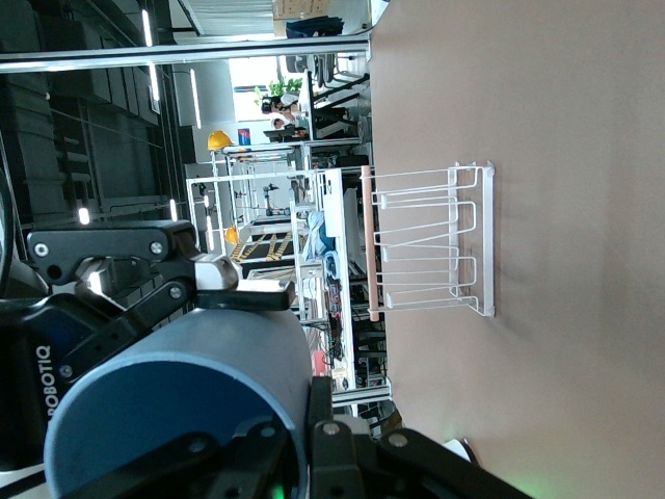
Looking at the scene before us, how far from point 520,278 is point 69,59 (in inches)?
54.51

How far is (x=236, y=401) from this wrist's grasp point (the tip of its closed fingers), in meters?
0.04

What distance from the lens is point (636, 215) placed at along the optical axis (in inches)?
13.65

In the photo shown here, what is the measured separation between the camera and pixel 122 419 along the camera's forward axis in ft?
0.48

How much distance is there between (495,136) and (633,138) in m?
0.24

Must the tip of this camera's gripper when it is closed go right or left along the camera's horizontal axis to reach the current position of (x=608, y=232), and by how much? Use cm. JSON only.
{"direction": "right", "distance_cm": 27.1}

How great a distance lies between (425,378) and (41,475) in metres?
0.95

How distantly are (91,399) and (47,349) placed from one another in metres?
0.07

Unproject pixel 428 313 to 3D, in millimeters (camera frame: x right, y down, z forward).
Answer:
(219, 146, 942)

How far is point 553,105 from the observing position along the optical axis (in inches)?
17.29

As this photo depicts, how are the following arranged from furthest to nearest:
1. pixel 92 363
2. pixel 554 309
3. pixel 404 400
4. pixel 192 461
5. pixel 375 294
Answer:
pixel 404 400 > pixel 375 294 > pixel 554 309 > pixel 92 363 > pixel 192 461

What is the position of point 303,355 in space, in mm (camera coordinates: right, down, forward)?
(-13, 42, 163)

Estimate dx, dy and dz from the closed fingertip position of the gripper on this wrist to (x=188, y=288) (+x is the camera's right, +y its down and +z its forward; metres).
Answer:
(-0.054, -0.043, 0.013)

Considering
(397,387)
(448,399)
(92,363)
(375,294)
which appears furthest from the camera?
(397,387)

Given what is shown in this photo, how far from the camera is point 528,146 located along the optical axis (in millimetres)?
492

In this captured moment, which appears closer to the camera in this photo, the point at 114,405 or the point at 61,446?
the point at 61,446

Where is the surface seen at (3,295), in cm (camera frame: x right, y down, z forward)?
(-21.0, 2.8, 25.2)

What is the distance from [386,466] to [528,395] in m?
0.53

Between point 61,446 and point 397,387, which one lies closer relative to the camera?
point 61,446

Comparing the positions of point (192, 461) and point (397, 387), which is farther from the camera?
point (397, 387)

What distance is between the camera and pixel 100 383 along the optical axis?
0.431ft

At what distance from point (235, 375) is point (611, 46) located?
16.77 inches

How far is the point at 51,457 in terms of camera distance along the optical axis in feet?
0.38

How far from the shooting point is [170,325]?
141 mm

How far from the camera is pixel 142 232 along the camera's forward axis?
0.18 meters

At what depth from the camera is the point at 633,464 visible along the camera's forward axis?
1.242 feet

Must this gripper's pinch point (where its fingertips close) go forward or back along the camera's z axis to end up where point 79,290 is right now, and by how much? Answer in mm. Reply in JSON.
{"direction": "forward", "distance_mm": 32}
